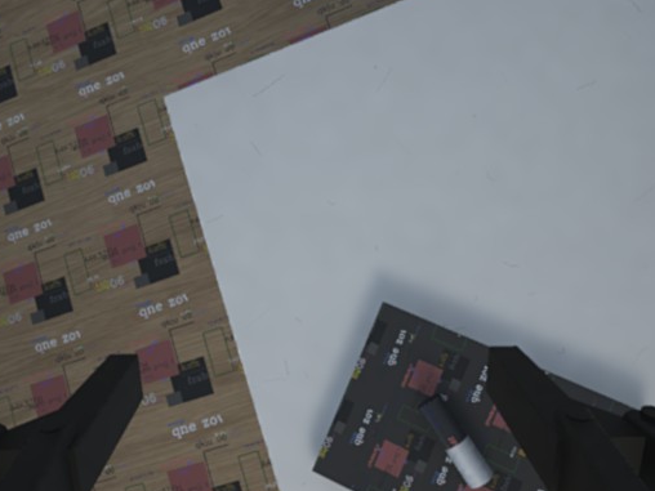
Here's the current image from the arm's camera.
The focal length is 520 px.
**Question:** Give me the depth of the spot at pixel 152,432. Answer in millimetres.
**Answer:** ~1173 millimetres

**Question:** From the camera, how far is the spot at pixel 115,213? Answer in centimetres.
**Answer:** ~123.6 centimetres

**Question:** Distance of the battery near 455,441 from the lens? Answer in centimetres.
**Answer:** ~39.2 centimetres

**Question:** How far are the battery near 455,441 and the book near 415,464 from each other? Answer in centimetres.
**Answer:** ~4.4 centimetres

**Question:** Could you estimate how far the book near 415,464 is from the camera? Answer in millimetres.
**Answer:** ~414 millimetres

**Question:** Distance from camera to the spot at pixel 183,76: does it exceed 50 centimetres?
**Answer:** yes

